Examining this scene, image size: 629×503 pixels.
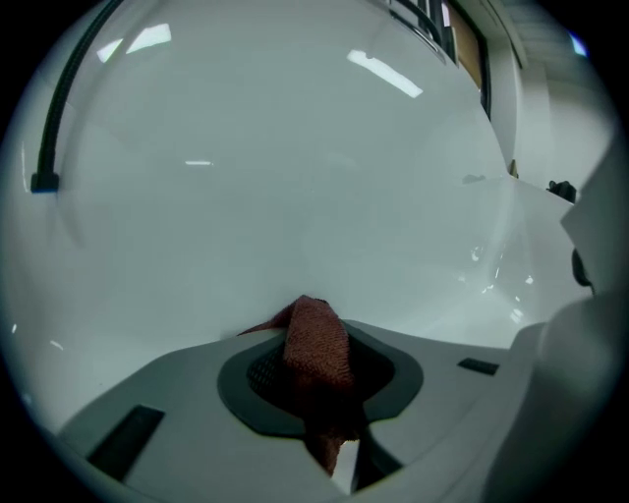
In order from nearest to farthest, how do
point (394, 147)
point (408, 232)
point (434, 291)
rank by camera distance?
point (394, 147)
point (408, 232)
point (434, 291)

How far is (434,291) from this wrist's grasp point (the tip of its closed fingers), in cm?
14.3

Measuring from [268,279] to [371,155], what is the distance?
0.102 metres

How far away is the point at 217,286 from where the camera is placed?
0.077 meters

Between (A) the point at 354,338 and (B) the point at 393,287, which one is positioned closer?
(A) the point at 354,338

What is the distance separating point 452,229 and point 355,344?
16.9 cm

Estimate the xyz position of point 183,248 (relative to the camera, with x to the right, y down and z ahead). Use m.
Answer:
(-0.075, -0.001, 0.067)

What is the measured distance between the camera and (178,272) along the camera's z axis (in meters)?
0.068

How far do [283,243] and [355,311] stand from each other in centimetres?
8.5

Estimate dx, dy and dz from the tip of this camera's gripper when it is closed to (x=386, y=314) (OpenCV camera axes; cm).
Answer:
(6.2, 1.1, 2.4)

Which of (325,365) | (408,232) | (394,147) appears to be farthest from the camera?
(408,232)

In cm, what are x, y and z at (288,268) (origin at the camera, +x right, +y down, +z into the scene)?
(-1.7, 1.1, 8.8)

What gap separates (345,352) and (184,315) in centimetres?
10.4

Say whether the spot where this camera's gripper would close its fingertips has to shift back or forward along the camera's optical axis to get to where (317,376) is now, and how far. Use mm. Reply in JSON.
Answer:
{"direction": "back", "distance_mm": 48}

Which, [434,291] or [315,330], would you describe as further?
[434,291]

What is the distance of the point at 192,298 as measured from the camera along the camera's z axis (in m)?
0.073

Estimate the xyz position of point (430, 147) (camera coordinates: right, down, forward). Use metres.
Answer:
(0.103, -0.093, 0.098)

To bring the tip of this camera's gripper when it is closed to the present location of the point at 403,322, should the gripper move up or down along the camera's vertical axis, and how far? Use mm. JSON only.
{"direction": "down", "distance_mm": 29}

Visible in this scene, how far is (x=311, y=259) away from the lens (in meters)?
0.091

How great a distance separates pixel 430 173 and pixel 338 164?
95mm

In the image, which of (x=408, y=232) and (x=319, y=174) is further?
(x=408, y=232)

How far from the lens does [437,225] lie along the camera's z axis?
0.126 meters

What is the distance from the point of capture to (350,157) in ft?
0.268

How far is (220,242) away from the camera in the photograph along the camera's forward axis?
2.87 inches

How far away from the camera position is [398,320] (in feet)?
0.463

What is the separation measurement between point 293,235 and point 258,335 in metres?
0.064

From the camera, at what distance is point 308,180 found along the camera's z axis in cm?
7.9
